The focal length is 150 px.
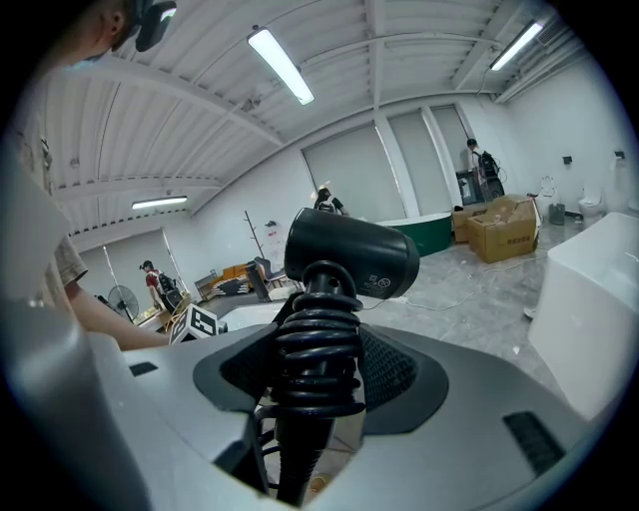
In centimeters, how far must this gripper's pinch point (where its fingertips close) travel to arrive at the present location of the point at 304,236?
6.8

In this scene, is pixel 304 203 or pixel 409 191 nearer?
pixel 409 191

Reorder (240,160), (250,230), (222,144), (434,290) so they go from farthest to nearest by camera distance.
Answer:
1. (250,230)
2. (240,160)
3. (222,144)
4. (434,290)

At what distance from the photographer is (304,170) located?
2.918 metres

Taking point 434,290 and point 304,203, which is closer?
point 434,290

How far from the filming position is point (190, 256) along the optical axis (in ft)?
12.840

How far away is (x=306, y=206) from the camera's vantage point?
310.6 cm

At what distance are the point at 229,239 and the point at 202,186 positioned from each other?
158.4 cm

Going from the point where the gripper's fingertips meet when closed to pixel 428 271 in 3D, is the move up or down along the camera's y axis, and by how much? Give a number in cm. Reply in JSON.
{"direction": "down", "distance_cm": 19.7}

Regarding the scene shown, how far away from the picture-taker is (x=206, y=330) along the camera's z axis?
0.633 ft

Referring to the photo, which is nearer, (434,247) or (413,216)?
(434,247)

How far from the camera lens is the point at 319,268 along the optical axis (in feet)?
0.372

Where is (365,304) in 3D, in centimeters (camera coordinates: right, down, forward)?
(52.8, 58.6, 159.9)

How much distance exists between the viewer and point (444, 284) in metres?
1.333

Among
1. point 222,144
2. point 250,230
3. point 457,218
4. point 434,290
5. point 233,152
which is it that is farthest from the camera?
point 250,230

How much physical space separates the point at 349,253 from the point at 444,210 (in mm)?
3431

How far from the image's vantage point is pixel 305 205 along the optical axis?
3103 mm

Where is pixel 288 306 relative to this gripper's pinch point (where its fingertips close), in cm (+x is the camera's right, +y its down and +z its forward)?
(-10.8, 15.1, 43.7)

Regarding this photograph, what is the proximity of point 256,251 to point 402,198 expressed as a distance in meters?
3.563

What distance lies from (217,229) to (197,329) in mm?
4747

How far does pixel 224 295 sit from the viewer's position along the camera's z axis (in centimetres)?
361.3

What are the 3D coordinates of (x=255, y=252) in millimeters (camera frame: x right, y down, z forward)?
(-1650, -16, 3752)

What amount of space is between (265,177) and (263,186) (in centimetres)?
21.3

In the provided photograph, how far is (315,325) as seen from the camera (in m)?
0.087

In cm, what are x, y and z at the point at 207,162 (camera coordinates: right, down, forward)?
(-224.7, -182.6, 236.7)

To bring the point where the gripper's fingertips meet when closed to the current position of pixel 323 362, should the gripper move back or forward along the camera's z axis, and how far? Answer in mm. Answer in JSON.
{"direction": "back", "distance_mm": 30}

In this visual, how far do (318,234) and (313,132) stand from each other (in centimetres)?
354.7
